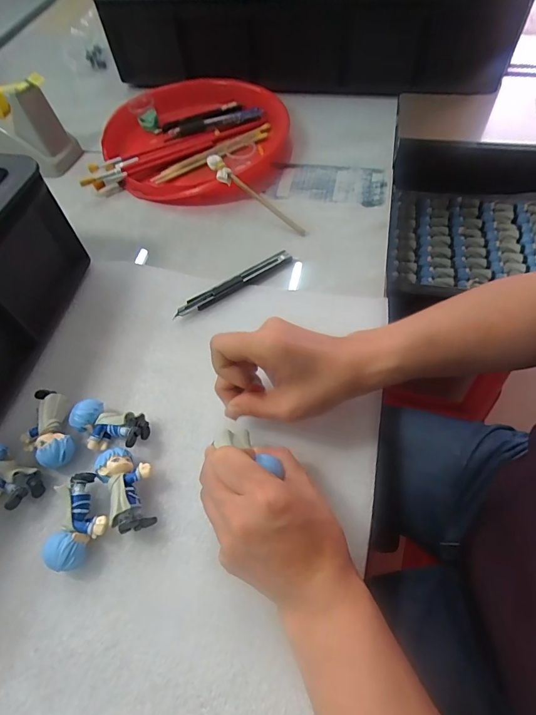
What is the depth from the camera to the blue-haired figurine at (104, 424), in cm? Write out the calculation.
Edge pixels: (69, 414), (148, 438)
Real span parallel to the image plane ≈ 6.7 cm
Span in pixels = √((148 − 69)² + (438 − 414)²) = 83 px
Focal length ≈ 400 px
Distance = focal length × real span / span in pixels = 400 × 6.7 / 83 = 32.3 cm
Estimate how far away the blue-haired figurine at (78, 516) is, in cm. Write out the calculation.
Edge pixels: (90, 472), (66, 572)
Real span parallel to the image plane ≈ 7.3 cm
Span in pixels = √((90 − 66)² + (572 − 472)²) = 103 px
Distance = focal length × real span / span in pixels = 400 × 7.3 / 103 = 28.3 cm
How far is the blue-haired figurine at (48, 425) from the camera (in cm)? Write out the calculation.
Edge pixels: (47, 389), (47, 469)
Real span parallel to the image plane ≈ 6.5 cm
Span in pixels = 469 − 389 = 80 px
Distance = focal length × real span / span in pixels = 400 × 6.5 / 80 = 32.5 cm
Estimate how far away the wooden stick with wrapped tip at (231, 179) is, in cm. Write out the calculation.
Edge pixels: (209, 156), (302, 236)
Real span parallel to the image plane ≈ 14.2 cm
Span in pixels = √((302 − 209)² + (236 − 156)²) = 123 px
Distance = focal length × real span / span in pixels = 400 × 14.2 / 123 = 46.2 cm
